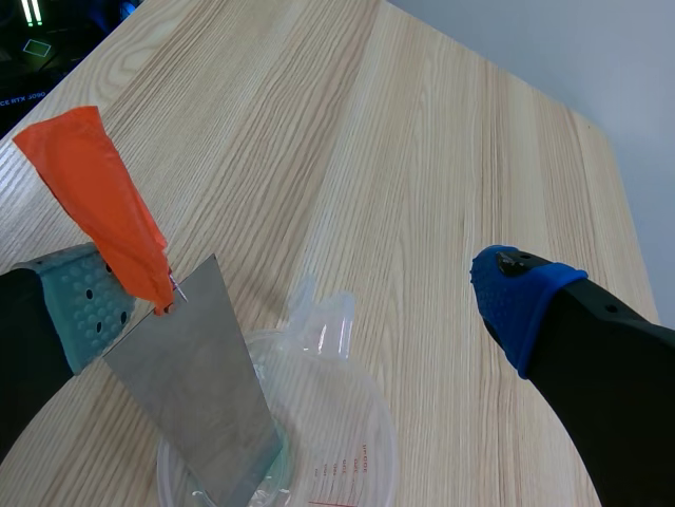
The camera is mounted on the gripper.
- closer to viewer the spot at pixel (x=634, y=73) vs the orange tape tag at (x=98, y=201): The orange tape tag at (x=98, y=201)
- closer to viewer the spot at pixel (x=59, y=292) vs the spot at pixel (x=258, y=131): The spot at pixel (x=59, y=292)
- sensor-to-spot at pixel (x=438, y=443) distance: 10.9 in
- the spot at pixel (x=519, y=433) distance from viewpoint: 12.0 in
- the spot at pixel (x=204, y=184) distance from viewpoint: 11.8 in
